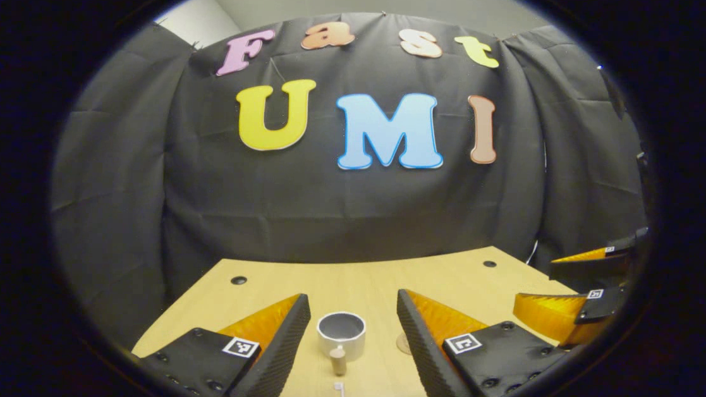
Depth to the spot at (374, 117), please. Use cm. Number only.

66.2

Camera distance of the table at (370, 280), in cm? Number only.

57.1

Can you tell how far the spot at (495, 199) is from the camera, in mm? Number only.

676

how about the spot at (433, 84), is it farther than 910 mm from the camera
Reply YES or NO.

NO

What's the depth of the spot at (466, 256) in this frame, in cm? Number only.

67.2

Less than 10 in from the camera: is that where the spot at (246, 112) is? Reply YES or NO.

NO

